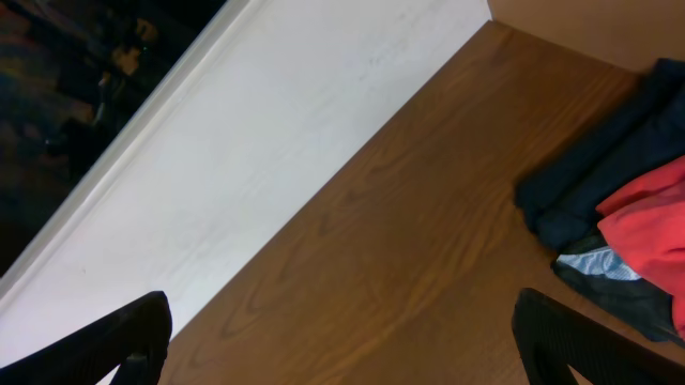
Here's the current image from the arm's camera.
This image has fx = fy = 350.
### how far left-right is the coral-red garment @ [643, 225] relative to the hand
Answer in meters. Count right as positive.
0.299

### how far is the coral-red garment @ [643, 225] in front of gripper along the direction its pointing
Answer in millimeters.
226

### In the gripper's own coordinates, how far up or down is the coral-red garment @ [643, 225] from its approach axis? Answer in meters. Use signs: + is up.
-0.100

